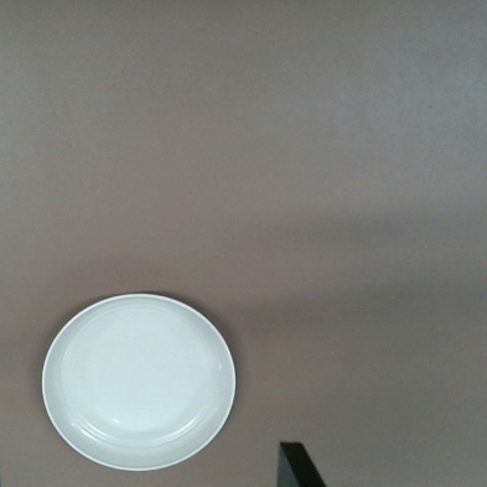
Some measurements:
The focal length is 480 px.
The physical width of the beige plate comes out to 7.9in.
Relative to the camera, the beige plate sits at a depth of 20.3in.
